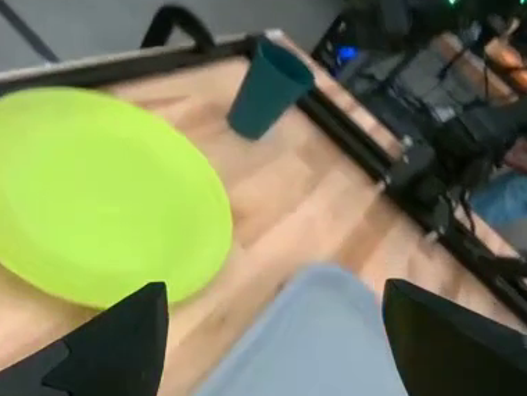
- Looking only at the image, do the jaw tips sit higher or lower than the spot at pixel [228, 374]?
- In the image, the jaw tips appear higher than the spot at pixel [228, 374].
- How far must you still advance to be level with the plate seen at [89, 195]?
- The approach-axis offset between the TCP and the plate seen at [89, 195] is 295mm.
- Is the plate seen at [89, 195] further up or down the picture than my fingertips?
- The plate seen at [89, 195] is further up in the picture.
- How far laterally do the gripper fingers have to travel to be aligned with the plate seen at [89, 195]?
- Lining my fingers up with the plate seen at [89, 195] takes a sideways move of 143mm to the left.
